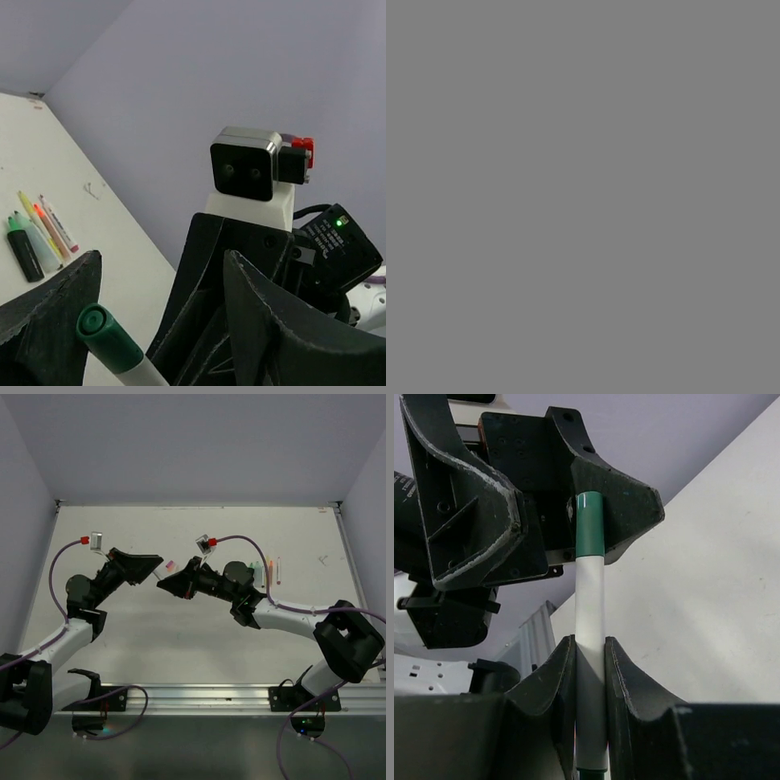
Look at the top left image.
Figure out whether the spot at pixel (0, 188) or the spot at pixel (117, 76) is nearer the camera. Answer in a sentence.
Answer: The closer one is the spot at pixel (0, 188).
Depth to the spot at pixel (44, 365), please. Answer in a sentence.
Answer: It's about 0.080 meters away.
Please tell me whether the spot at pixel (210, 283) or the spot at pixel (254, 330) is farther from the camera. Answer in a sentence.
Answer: I'd go with the spot at pixel (210, 283).
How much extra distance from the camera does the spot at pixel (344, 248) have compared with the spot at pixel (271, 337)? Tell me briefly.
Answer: Approximately 0.203 meters.
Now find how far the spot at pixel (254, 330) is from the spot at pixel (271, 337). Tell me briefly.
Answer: roughly 0.016 meters
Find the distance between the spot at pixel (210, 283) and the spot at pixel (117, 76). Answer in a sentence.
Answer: That's roughly 0.765 meters.
